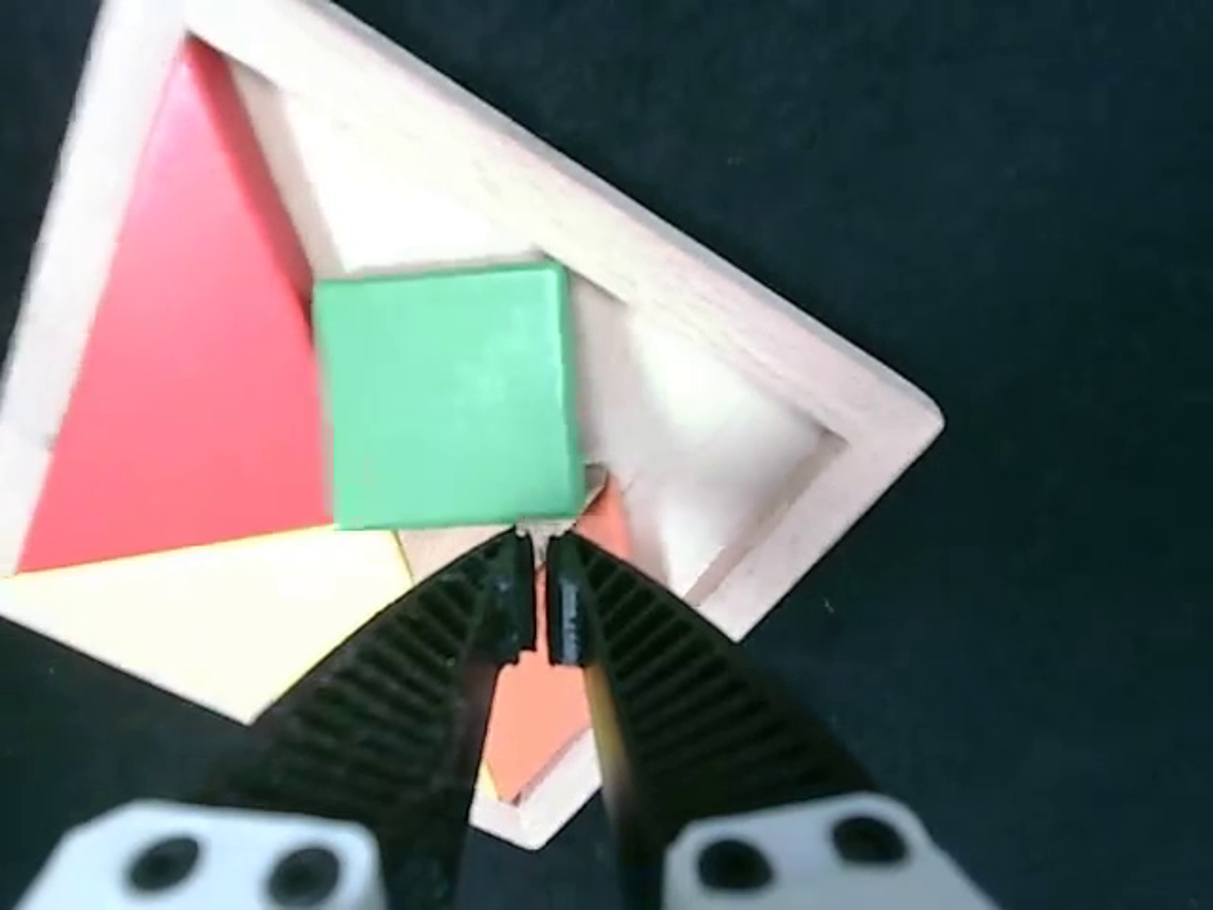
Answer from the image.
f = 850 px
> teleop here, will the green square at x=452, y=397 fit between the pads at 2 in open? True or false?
true
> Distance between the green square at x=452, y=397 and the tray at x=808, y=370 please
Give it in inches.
approx. 2.1 in
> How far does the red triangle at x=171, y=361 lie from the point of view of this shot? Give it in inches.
approx. 5.1 in
